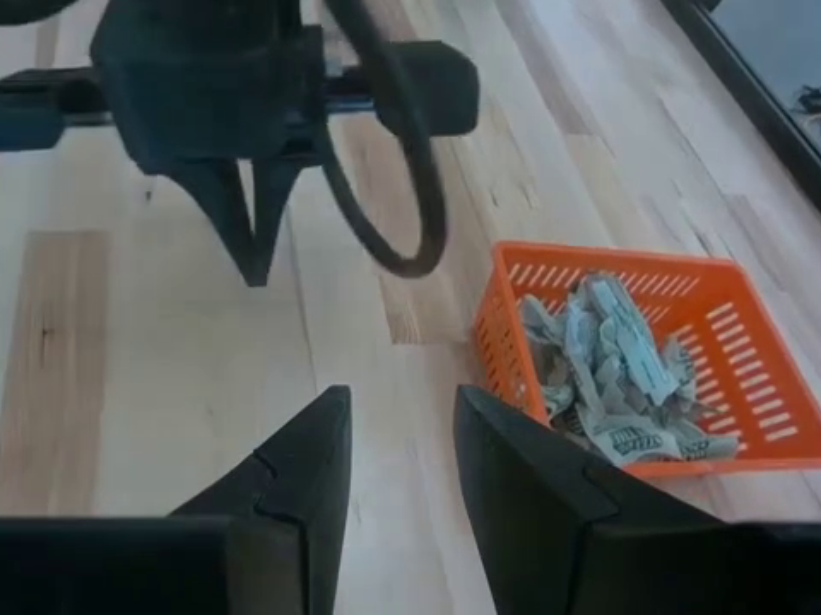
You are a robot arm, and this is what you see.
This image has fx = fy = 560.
Input: Is the orange bin @ x=760, y=369 to the gripper's left or to its right?
Output: Right
Input: What forward distance along the approach axis separates the fingertips from the orange bin @ x=760, y=369 (inches)? No need to be exact.
Output: 6 in
